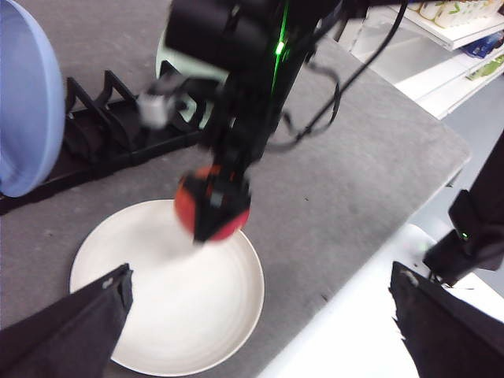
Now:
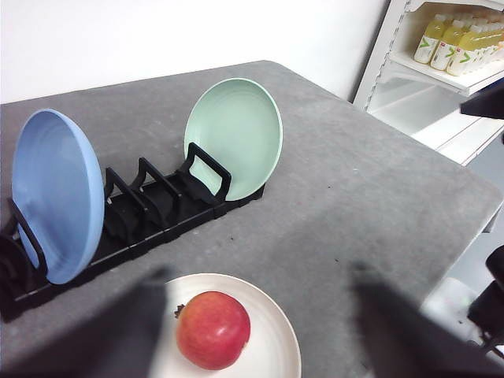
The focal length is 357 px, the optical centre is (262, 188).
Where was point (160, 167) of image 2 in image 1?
[128, 84]
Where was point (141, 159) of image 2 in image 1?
[107, 72]
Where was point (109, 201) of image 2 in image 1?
[71, 116]
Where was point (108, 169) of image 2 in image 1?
[70, 79]
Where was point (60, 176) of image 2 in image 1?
[14, 80]
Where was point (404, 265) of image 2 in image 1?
[370, 209]
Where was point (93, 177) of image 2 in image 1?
[52, 81]
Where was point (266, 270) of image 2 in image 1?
hidden
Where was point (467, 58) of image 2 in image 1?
[456, 10]
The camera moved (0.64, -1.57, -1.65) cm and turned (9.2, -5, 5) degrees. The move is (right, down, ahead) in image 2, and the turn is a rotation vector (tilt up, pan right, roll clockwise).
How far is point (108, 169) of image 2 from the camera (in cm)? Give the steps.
Same point in image 1: (70, 79)
Lens distortion: small
Corrected for the turn = (70, 79) rotated by (-9.2, 5, -5) degrees = (108, 157)
Disparity in y = 157 − 169 = -12 px
Pixels from centre = 157 − 188 = -31 px
Depth = (focal length × move down − pixels from centre × move ahead) / disparity = (357 × (-1.57) − (-31) × (-1.65)) / (-12) = (-560.49 − 51.15) / (-12) = -611.64 / (-12) = 51.0 cm
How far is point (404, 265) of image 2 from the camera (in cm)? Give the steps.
Same point in image 1: (370, 209)
Lens distortion: small
Corrected for the turn = (370, 209) rotated by (-9.2, 5, -5) degrees = (412, 258)
Disparity in x = 412 − 404 = 8 px, too small to triangulate
Depth by eye ≈ 58.6 cm
